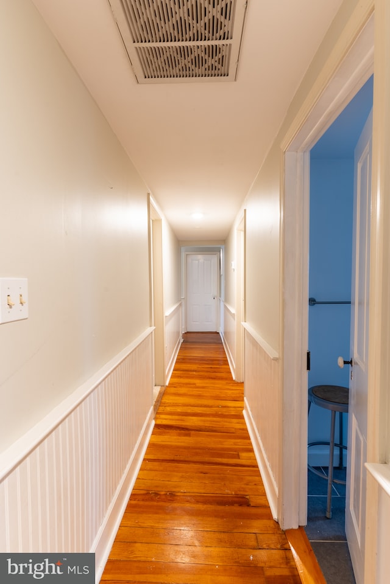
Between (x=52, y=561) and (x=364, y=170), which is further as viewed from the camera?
(x=364, y=170)

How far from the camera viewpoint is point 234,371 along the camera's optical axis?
3.91 metres

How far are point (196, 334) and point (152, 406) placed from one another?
14.1 ft

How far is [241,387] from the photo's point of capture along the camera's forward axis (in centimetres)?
358

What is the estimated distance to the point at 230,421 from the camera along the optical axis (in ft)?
8.89

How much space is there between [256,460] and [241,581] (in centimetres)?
89

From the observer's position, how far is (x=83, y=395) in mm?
1127

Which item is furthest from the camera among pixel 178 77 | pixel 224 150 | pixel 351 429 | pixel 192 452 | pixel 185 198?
pixel 185 198

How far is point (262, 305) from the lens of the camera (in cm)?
211

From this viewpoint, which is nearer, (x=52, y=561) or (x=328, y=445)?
(x=52, y=561)

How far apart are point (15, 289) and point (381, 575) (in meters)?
1.15

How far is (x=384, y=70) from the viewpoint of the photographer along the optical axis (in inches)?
25.0

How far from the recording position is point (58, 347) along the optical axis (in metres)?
1.02

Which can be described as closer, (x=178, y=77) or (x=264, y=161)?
(x=178, y=77)

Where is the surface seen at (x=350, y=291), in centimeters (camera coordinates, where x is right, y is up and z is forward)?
(115, 1, 209)

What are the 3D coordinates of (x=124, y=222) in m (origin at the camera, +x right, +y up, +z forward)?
(-0.45, 0.45, 1.81)

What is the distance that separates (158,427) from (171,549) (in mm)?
1195

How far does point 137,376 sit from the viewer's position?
6.84 ft

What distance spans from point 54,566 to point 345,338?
6.77ft

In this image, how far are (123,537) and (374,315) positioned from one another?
5.57 ft

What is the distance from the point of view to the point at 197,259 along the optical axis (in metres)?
7.13

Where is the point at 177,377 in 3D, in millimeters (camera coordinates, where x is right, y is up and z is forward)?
(-252, -1201, 3936)

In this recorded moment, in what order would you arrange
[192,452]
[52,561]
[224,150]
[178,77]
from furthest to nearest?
[192,452] > [224,150] > [178,77] > [52,561]
